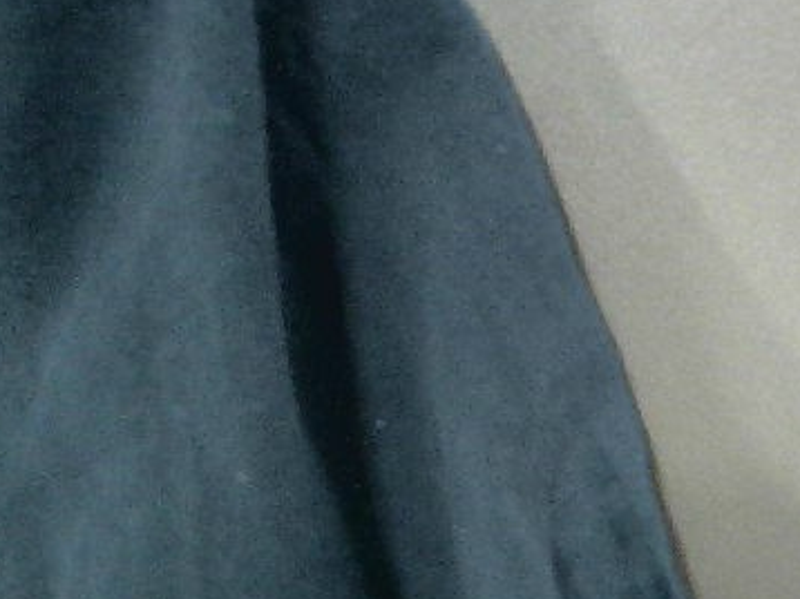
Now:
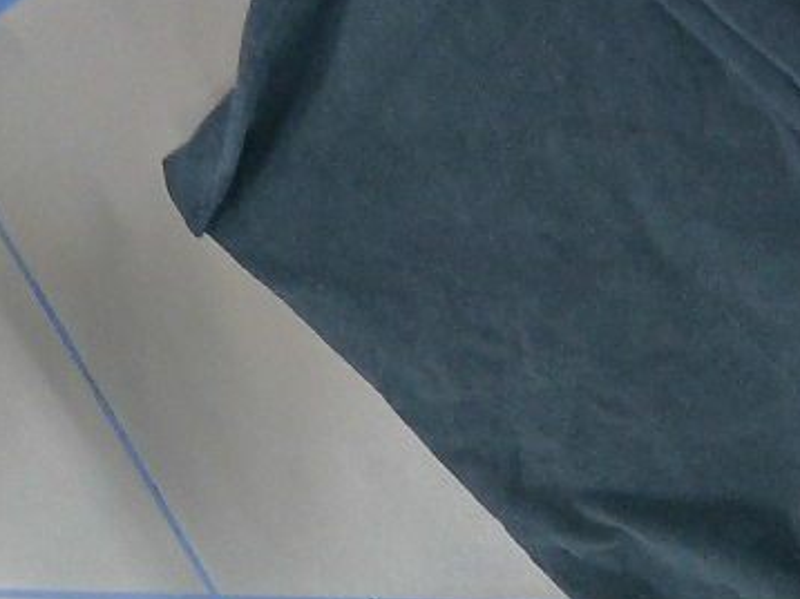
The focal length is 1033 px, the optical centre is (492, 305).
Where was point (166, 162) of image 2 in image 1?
out of view
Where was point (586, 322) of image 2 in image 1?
out of view
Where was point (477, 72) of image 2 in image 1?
out of view
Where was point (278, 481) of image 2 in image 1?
out of view
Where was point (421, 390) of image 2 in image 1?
out of view
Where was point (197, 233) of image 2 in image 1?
out of view
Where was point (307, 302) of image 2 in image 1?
out of view
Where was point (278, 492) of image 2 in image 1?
out of view
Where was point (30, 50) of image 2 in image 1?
out of view
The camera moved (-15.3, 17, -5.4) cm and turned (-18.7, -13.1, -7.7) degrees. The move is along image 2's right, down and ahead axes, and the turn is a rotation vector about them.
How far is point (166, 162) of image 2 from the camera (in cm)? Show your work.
Match in image 1: out of view, so can't triangulate
Depth: about 51.8 cm
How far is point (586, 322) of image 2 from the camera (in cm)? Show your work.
Match in image 1: out of view, so can't triangulate
Depth: about 43.1 cm
